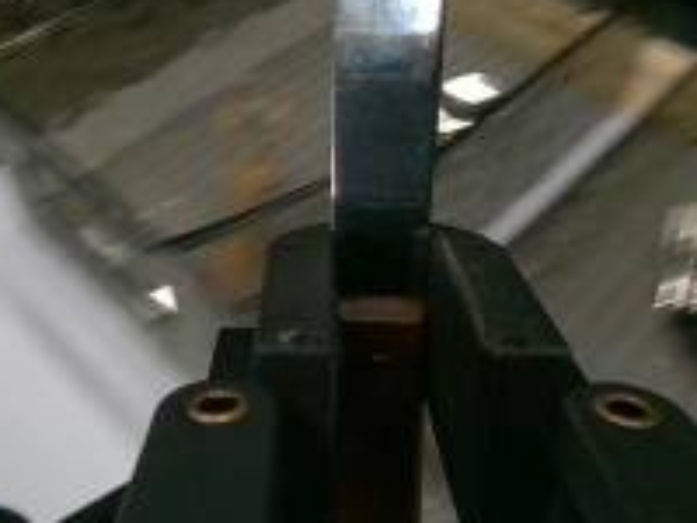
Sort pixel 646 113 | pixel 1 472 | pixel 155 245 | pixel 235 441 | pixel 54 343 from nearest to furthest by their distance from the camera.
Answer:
pixel 235 441
pixel 155 245
pixel 1 472
pixel 54 343
pixel 646 113

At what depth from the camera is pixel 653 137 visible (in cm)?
35.8

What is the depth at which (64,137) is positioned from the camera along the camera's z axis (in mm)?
346

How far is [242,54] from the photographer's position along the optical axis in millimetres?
386

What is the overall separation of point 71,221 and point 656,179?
248mm

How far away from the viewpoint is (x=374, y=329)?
0.277ft

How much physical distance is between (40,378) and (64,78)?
0.479 feet

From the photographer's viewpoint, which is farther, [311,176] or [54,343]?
[311,176]

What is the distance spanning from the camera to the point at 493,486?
0.072 metres

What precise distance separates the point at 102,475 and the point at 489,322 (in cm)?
21.0

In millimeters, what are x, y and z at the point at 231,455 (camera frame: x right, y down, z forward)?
(-9, 15, 60)

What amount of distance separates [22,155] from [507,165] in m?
0.204

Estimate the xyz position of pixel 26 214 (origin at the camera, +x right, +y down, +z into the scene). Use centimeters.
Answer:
(-14.0, -2.0, 31.9)

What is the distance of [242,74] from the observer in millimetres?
381

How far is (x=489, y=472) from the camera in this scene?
0.072 metres

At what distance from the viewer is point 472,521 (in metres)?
0.074

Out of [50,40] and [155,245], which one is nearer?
[155,245]

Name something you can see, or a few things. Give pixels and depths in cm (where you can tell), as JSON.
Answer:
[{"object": "clear bin", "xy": [141, 74]}, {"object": "knife", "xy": [385, 74], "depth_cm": 8.6}, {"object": "brown riveted handle", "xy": [367, 479], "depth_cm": 8.6}]
